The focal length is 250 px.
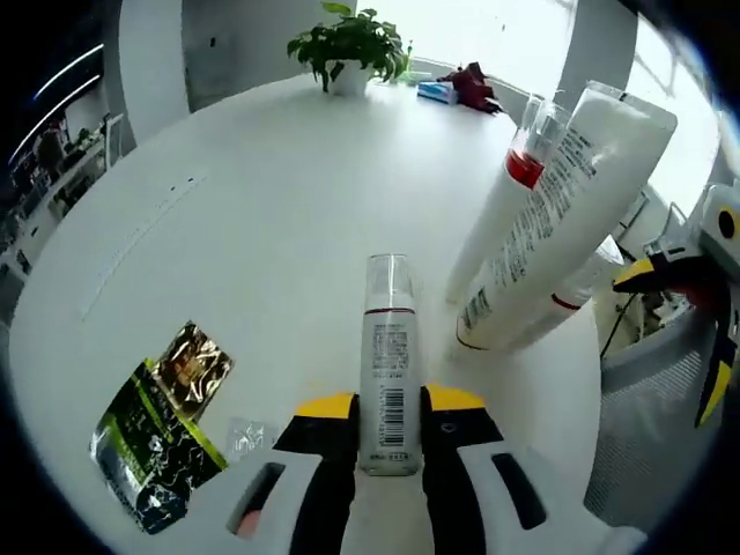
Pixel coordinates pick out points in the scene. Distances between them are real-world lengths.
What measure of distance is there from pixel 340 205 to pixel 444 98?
782 mm

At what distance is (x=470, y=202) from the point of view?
0.297 m

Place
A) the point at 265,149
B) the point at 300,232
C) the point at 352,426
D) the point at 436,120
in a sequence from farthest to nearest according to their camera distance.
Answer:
the point at 436,120 → the point at 265,149 → the point at 300,232 → the point at 352,426

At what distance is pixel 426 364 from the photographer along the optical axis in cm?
16.8

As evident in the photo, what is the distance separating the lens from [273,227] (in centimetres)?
23.3

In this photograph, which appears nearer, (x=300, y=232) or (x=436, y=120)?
(x=300, y=232)

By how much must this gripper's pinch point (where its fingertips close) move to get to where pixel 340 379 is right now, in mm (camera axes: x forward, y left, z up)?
(31, 21, -19)

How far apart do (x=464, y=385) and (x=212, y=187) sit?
1.228 ft

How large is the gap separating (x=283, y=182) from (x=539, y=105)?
0.287 m

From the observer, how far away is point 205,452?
10.4cm

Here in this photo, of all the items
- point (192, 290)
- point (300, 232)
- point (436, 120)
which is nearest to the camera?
point (192, 290)

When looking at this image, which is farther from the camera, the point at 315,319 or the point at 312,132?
the point at 312,132

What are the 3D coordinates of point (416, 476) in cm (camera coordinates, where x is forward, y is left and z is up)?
(11.8, -2.7, -12.9)

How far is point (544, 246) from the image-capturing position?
0.076 m

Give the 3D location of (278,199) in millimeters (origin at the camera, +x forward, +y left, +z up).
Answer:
(260, 113, 91)

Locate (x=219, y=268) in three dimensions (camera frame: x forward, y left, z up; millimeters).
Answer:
(195, 145, 8)

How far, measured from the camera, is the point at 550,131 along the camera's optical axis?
0.081 meters

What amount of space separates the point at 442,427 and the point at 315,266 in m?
0.169

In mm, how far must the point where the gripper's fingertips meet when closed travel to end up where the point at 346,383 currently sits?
40

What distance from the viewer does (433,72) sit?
4.767 feet

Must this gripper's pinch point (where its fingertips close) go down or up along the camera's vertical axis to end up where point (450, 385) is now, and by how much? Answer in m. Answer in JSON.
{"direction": "down", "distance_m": 0.028}

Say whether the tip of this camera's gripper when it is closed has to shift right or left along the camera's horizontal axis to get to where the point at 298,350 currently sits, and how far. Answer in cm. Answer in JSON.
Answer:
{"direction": "left", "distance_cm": 5.2}

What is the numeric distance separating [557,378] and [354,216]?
0.262 meters

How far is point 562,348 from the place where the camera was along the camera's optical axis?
0.182 meters

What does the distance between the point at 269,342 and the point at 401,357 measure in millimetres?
105

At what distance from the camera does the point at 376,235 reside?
0.786 ft

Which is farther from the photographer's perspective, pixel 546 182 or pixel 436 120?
pixel 436 120
